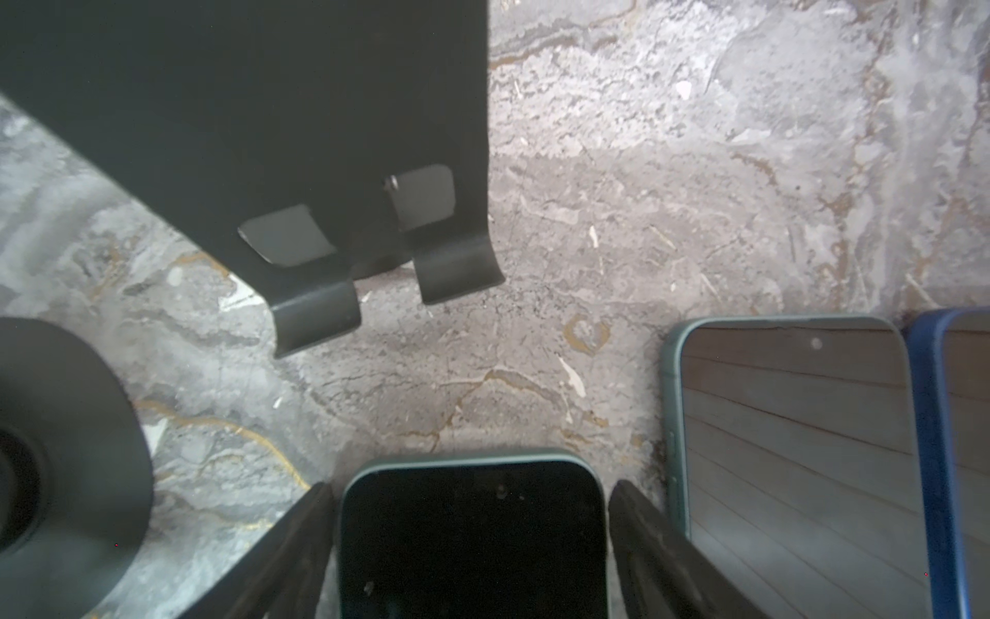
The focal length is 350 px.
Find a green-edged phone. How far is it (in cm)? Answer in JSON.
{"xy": [472, 557], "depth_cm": 9.2}
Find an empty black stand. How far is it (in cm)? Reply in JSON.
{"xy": [299, 134], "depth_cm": 5.5}
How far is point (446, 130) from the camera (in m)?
0.064
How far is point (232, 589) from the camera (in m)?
0.061
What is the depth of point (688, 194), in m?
0.114
